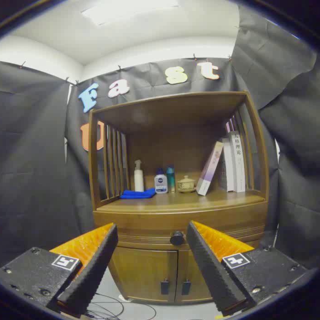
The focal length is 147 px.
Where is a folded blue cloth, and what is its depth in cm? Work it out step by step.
Position in the image: (137, 194)
Endpoints: (120, 195), (155, 192)
Apparent size = sqrt((155 - 120)^2 + (195 - 192)^2) = 35 px
True size ≈ 15.9 cm
Distance from the camera = focal length * true size / apparent size = 147 * 15.9 / 35 = 66.8 cm
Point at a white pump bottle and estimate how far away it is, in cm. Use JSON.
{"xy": [138, 175], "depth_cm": 73.6}
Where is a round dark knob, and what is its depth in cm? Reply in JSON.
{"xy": [177, 238], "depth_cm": 33.9}
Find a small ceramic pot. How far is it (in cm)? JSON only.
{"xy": [185, 184], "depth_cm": 65.1}
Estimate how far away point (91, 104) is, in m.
1.232
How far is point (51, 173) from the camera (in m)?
1.003
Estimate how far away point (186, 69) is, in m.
1.069
